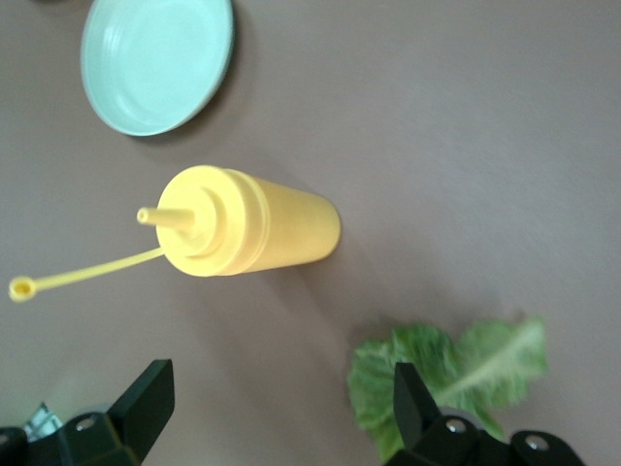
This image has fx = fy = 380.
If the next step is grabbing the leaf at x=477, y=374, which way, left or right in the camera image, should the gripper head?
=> right
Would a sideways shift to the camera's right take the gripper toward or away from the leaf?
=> toward
